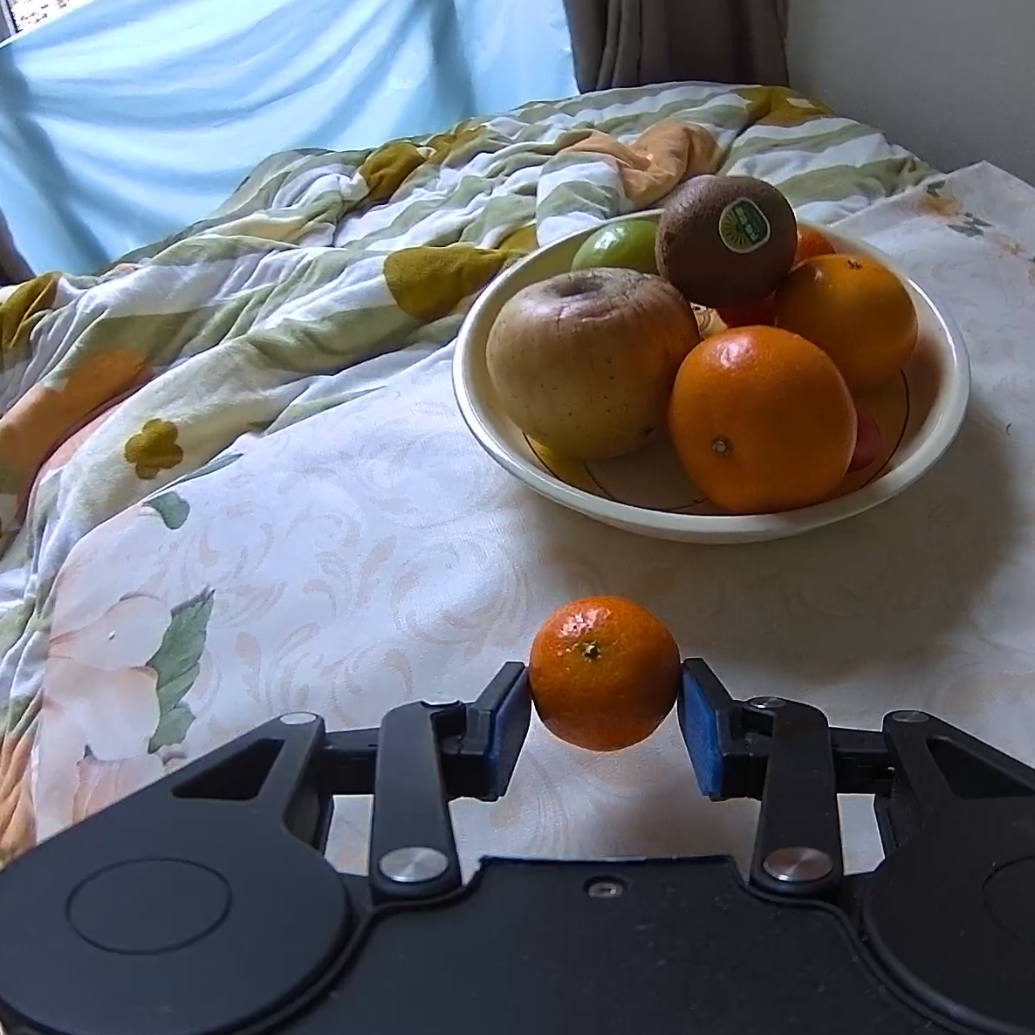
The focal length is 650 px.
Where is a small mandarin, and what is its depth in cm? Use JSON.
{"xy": [604, 671], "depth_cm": 13.2}
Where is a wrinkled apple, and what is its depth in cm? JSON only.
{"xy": [589, 361], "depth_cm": 18.7}
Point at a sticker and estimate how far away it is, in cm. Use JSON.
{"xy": [731, 236], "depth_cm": 19.8}
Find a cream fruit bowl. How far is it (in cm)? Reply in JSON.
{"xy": [938, 409], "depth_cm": 20.3}
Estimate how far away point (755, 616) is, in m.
0.196
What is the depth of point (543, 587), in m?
0.211
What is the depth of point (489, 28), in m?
1.066
